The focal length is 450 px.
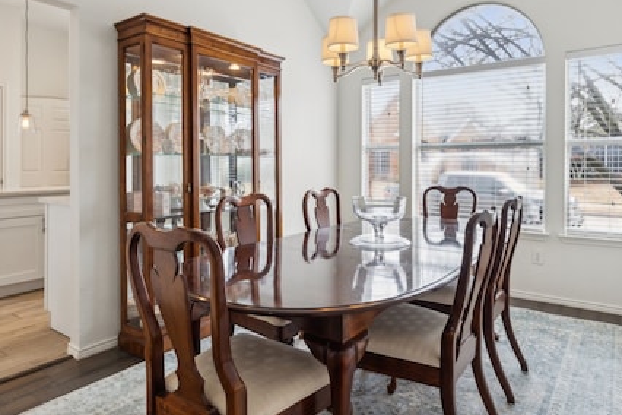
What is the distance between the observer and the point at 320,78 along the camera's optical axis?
4.67 m

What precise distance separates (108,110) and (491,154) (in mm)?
3239

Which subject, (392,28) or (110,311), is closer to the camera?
(392,28)

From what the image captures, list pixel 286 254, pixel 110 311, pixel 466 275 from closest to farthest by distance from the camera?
pixel 466 275 < pixel 286 254 < pixel 110 311

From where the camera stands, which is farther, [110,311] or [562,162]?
[562,162]

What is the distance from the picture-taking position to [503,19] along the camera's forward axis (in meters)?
3.90

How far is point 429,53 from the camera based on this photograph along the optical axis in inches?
99.7

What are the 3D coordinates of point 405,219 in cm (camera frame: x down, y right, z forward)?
(8, 71, 333)

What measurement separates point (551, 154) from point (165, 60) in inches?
125

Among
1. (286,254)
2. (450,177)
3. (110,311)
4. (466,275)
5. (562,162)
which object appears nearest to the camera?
(466,275)

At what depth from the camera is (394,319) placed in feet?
6.80

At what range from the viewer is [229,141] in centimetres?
347

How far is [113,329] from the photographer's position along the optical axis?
10.0 ft

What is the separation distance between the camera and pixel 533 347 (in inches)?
115

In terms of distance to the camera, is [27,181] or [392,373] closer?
[392,373]

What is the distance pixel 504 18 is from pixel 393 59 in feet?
6.08

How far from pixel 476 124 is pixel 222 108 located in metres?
2.39

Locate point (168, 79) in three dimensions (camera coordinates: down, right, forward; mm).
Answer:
(-858, -947, 2947)

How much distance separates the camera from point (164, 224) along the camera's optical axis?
3047 millimetres

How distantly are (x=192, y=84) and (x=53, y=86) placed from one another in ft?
13.4

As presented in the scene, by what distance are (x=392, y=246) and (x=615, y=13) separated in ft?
9.14

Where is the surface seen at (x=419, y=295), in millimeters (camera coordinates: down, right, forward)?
(311, 391, 1617)

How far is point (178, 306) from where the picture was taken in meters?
1.38
